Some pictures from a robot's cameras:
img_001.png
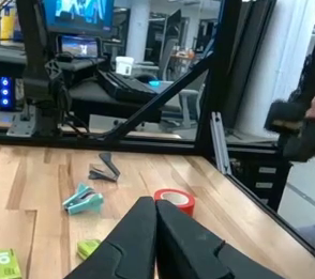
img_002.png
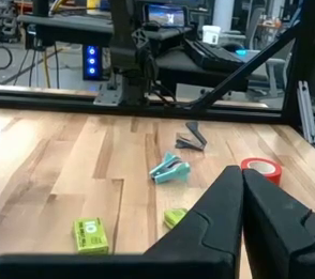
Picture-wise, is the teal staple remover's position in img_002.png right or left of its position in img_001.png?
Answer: right
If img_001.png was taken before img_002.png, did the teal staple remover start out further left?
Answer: yes
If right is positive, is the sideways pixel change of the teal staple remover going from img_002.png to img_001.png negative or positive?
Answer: negative
